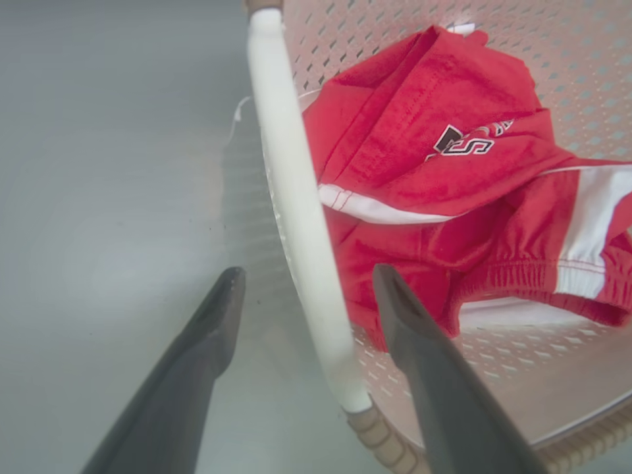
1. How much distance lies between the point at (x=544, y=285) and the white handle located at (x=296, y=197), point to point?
6.0 inches
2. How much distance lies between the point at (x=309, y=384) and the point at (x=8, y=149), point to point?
10.0 inches
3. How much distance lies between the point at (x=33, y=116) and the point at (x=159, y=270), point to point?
4.8 inches
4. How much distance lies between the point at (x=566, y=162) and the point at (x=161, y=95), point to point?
9.9 inches
